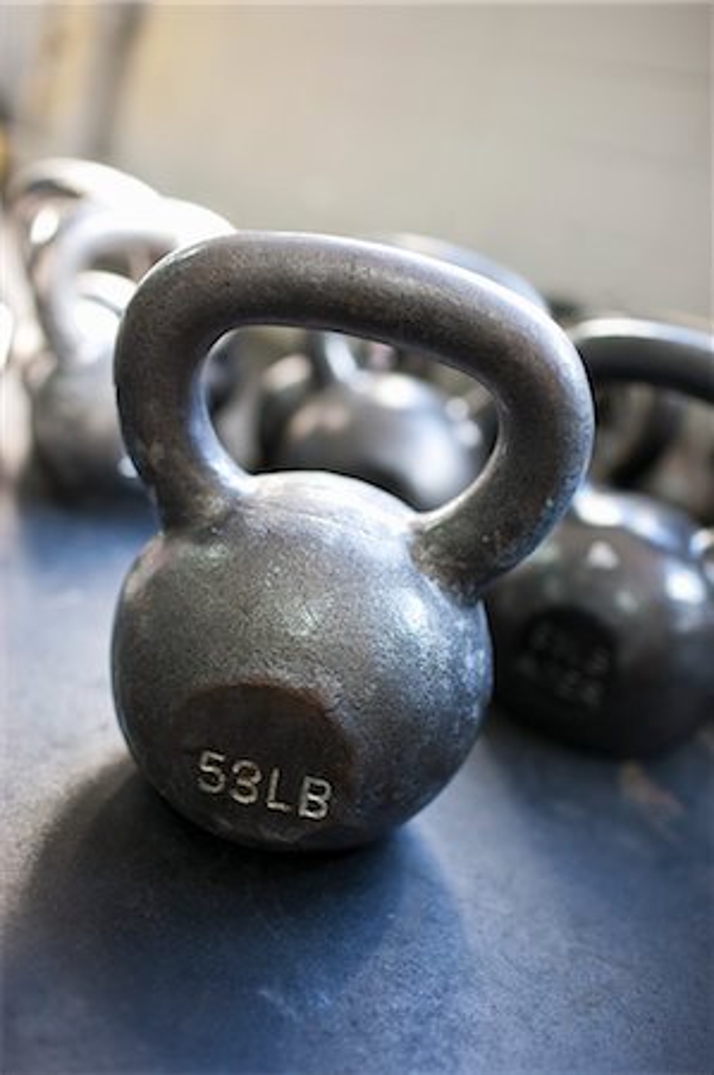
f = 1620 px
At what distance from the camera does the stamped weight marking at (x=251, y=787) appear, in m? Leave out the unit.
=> 0.712
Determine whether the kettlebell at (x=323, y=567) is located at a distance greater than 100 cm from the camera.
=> No.
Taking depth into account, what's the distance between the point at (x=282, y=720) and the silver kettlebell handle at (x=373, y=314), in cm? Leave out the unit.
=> 17.7
